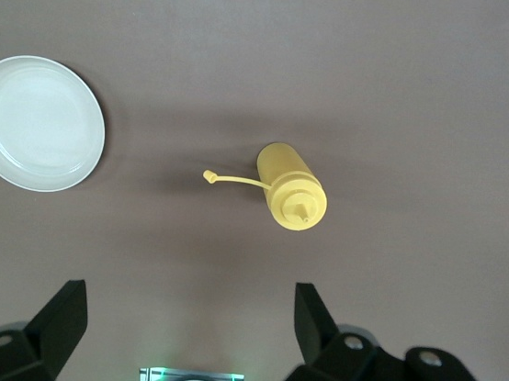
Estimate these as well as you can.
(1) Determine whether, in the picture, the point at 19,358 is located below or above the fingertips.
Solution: below
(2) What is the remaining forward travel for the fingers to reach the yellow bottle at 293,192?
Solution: 21.6 cm
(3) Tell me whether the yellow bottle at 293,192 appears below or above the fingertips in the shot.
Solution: above
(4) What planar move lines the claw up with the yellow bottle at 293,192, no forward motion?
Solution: right by 9.4 cm; up by 0.3 cm
